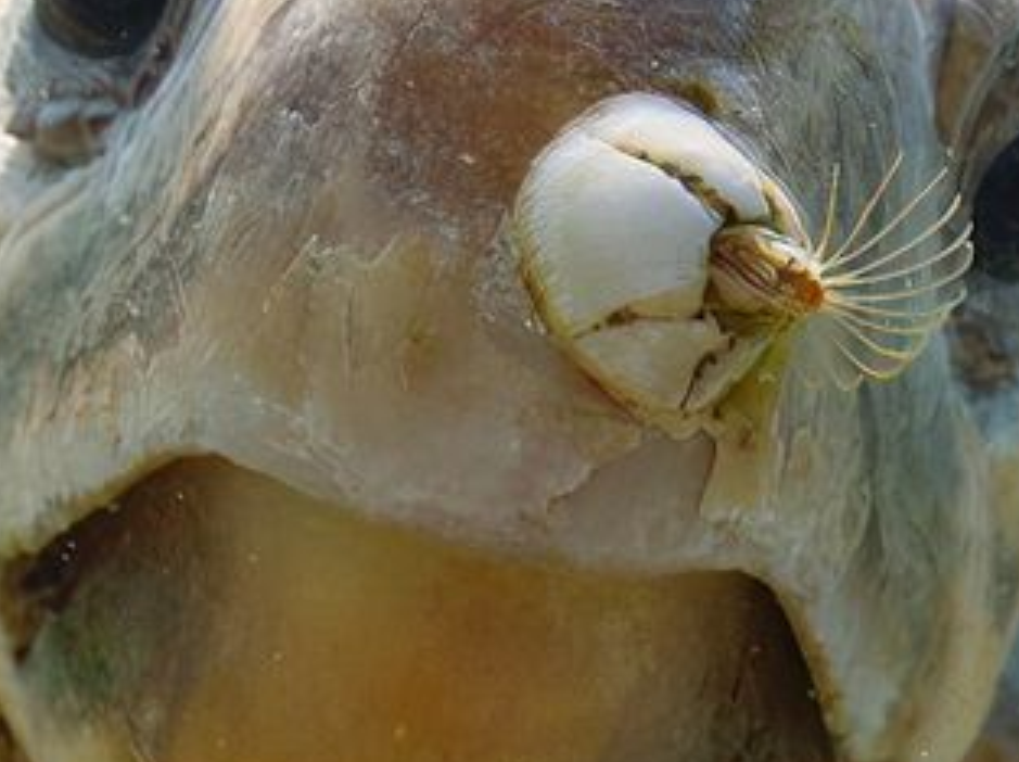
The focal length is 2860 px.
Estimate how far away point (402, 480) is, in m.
0.365
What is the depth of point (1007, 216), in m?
0.514
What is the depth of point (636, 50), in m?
0.378
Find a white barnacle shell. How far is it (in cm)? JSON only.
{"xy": [642, 255], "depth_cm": 34.6}
